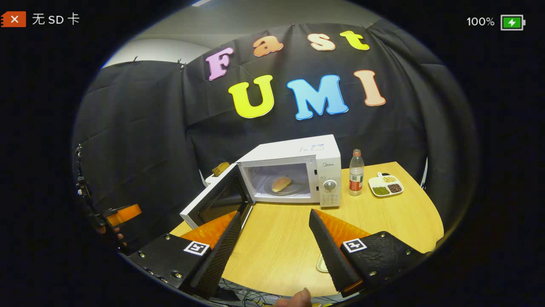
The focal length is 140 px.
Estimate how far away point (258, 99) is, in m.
0.747
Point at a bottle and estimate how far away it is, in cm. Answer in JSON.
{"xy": [355, 173], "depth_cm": 44.3}
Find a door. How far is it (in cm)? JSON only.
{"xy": [213, 199], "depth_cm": 35.3}
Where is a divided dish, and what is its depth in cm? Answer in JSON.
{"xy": [385, 186], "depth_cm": 42.2}
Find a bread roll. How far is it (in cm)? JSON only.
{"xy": [281, 183], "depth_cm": 62.6}
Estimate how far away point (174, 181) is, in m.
0.941
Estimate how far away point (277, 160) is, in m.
0.486
